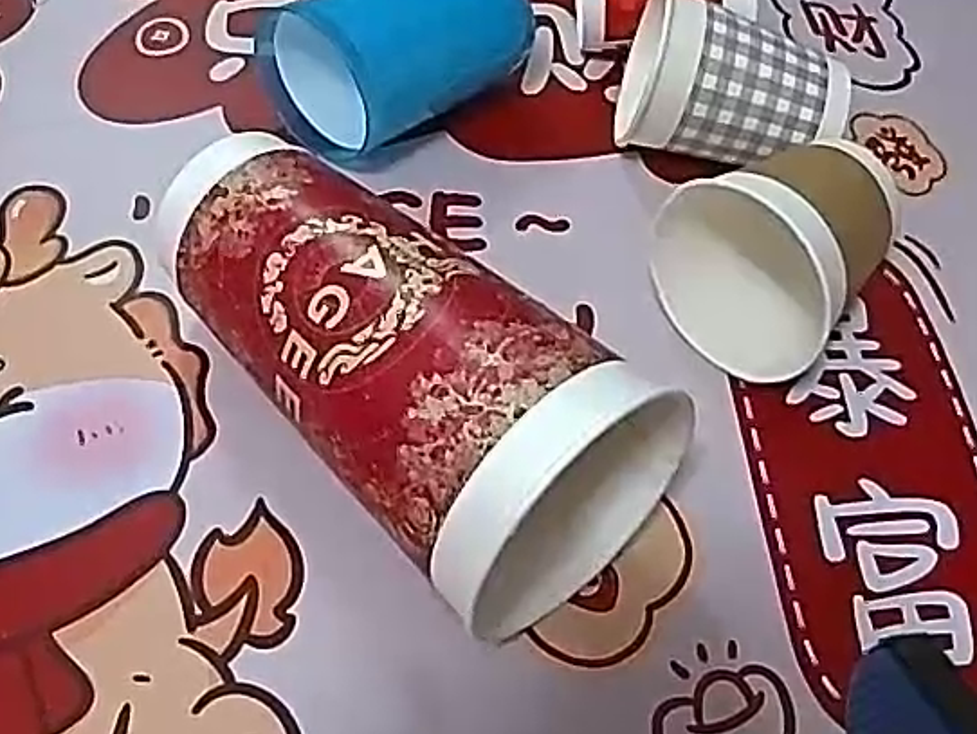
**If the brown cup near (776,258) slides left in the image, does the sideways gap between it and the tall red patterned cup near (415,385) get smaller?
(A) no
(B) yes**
B

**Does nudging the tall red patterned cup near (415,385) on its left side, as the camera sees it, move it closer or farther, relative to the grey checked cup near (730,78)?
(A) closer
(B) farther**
A

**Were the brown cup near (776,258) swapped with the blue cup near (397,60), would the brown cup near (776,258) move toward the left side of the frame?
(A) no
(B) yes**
B

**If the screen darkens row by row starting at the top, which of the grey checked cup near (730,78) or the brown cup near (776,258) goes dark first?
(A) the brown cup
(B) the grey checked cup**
B

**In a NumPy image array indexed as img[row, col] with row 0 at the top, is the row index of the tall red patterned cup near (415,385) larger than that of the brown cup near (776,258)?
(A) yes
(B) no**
A

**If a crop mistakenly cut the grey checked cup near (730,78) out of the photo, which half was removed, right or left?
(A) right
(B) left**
A

